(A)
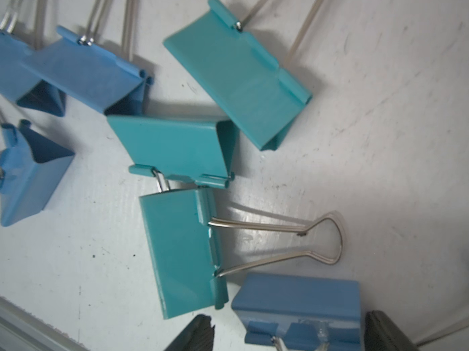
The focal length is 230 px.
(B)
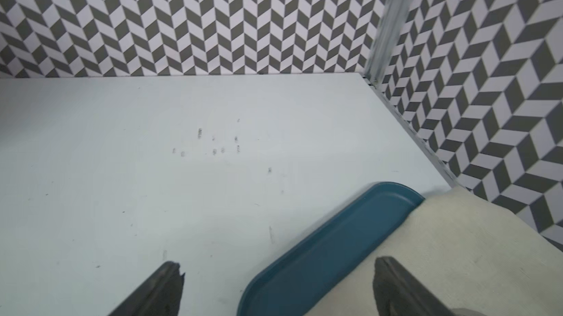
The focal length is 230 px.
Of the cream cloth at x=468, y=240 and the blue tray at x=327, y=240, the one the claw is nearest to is the blue tray.
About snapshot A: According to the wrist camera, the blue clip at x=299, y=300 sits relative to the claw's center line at 16 millimetres up.
